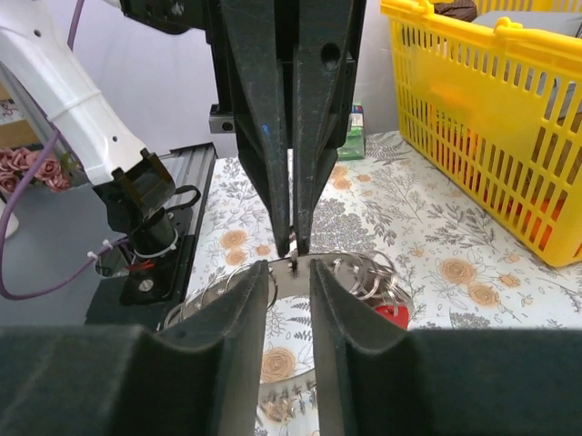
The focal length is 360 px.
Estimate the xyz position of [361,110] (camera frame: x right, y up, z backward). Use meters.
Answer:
(0.130, 0.207, -0.660)

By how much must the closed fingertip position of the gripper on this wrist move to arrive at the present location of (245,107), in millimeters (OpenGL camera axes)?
(-21, 75, -25)

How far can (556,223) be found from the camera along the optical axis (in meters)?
0.364

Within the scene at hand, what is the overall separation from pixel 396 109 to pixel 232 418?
29.94 inches

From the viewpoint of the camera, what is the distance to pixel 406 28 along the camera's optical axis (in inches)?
20.56

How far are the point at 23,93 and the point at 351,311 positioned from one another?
2.591 feet

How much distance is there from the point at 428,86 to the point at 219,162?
40.6 cm

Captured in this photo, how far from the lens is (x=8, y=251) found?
59.3 centimetres

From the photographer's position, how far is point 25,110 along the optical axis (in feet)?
2.157

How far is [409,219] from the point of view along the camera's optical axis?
505 mm

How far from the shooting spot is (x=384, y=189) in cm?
56.7

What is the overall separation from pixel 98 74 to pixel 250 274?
71.0 centimetres

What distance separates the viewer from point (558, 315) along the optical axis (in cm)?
35.9

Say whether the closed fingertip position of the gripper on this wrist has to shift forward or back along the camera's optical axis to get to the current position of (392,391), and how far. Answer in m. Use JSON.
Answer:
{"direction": "back", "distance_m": 0.103}

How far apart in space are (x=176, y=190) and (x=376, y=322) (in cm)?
52.8

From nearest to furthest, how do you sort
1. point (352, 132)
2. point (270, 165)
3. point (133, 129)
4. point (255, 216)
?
1. point (270, 165)
2. point (255, 216)
3. point (352, 132)
4. point (133, 129)

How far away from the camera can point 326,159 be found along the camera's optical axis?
0.621ft

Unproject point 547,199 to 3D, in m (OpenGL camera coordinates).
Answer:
(0.268, 0.024, -0.370)

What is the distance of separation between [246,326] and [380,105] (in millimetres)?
729

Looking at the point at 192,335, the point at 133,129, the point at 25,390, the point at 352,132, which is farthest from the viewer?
the point at 133,129

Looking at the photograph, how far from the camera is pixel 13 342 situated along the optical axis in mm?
33

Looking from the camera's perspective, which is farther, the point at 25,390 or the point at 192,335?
the point at 192,335

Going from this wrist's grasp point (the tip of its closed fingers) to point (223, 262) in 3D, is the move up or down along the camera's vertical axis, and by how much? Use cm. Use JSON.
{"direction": "down", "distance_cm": 3.7}

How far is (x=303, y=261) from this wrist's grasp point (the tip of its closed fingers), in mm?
9

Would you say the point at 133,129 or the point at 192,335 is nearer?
the point at 192,335

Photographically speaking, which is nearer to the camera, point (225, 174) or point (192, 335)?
point (192, 335)

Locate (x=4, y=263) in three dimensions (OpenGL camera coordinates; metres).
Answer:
(-0.463, -0.068, -0.569)
